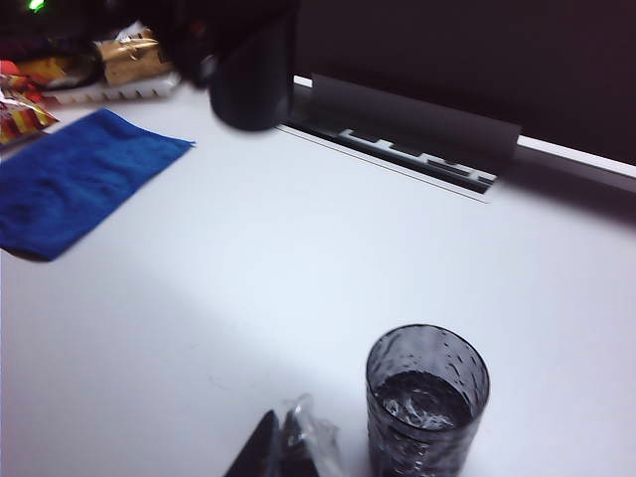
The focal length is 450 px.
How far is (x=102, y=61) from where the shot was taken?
0.798 metres

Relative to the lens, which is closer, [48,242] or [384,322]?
[384,322]

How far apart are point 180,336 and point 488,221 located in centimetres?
36.9

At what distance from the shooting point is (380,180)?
2.032 feet

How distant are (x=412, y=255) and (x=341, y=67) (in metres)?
0.421

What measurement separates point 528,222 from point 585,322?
14.8 centimetres

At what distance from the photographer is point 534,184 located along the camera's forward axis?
0.592m

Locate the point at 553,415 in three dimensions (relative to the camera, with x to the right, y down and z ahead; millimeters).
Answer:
(181, 141, 358)

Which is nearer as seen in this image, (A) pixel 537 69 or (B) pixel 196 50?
(B) pixel 196 50

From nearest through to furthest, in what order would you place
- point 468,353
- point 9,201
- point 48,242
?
1. point 468,353
2. point 48,242
3. point 9,201

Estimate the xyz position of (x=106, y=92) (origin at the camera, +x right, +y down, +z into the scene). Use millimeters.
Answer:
(-399, -265, 836)

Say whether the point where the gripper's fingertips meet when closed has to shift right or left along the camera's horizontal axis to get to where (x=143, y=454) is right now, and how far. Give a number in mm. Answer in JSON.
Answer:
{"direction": "left", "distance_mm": 131}

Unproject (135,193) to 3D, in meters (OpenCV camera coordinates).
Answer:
(-0.260, -0.061, 0.628)

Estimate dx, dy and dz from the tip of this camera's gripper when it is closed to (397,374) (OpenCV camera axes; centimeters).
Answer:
(6.3, 6.5, 24.1)

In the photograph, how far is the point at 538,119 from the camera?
61.1 centimetres

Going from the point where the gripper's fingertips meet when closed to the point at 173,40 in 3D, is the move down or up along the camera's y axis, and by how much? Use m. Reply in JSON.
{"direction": "up", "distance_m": 0.132}

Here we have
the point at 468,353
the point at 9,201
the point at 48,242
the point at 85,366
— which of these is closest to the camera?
the point at 468,353

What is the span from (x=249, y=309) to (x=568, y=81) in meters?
0.473

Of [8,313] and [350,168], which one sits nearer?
[8,313]

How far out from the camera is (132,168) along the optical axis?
0.663m

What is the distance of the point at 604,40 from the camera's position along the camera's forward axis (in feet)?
1.676

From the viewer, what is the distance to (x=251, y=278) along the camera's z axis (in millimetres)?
490

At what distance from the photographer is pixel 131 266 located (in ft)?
1.693

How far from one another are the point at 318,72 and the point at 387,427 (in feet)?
2.174

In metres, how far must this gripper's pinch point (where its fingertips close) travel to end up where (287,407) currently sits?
0.298

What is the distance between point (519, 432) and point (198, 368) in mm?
272

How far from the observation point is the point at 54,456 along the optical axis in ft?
1.165
